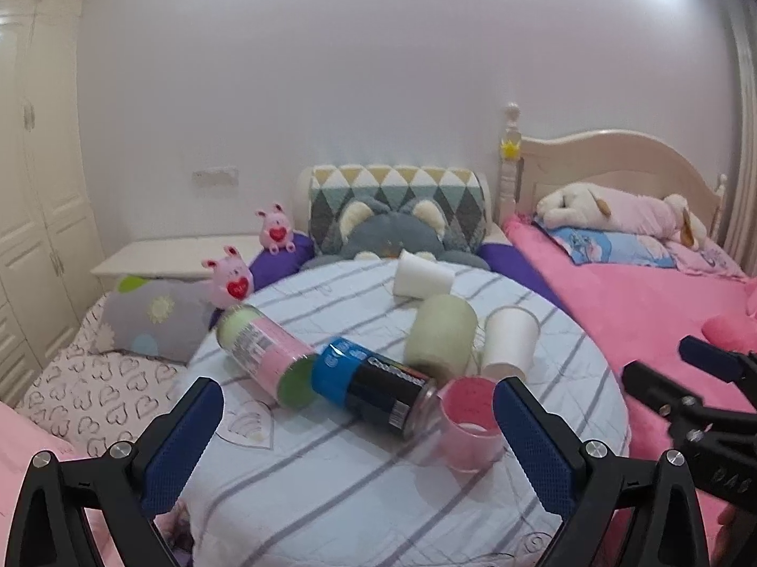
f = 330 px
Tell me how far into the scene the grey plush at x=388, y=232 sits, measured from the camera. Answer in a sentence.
It's 105.5 cm away.
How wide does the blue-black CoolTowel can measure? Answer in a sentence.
I'd put it at 5.9 cm.
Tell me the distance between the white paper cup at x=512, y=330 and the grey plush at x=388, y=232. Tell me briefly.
Straight line: 76.2 cm.
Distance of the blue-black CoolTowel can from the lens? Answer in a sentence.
I'd say 27.0 cm.
